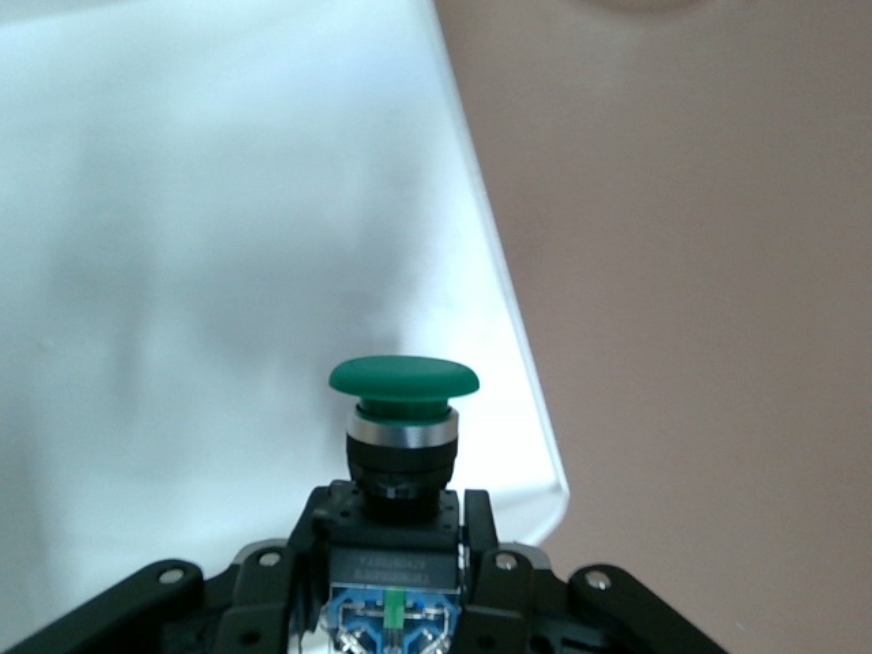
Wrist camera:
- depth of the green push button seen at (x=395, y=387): 12.8 cm
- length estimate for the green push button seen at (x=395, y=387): 3.6 cm
